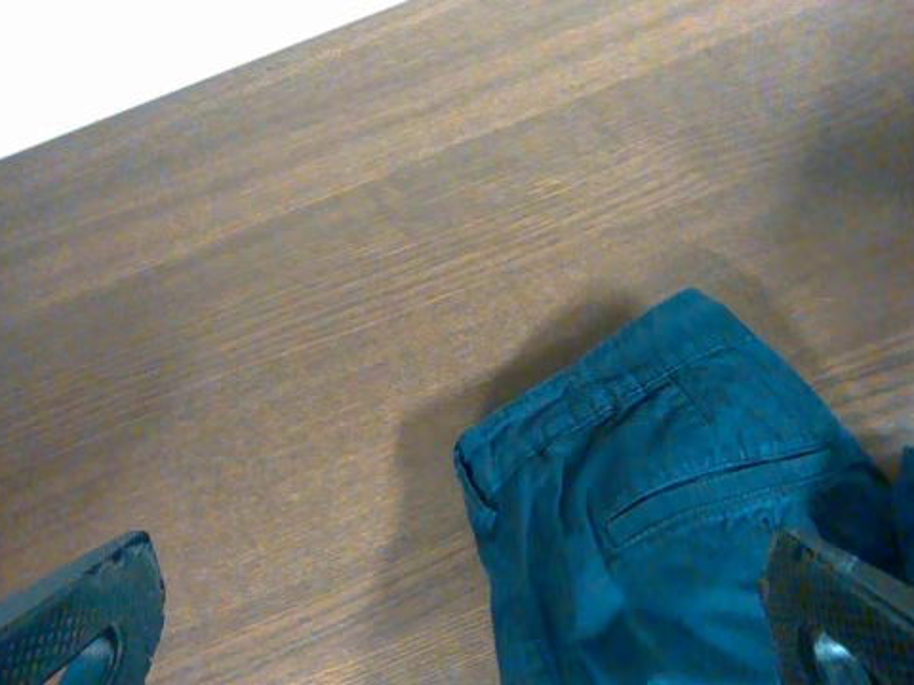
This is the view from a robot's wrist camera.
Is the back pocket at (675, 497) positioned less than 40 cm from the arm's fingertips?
Yes.
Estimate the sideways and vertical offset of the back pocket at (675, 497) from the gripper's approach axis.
10.2 cm to the right, then 12.9 cm down.
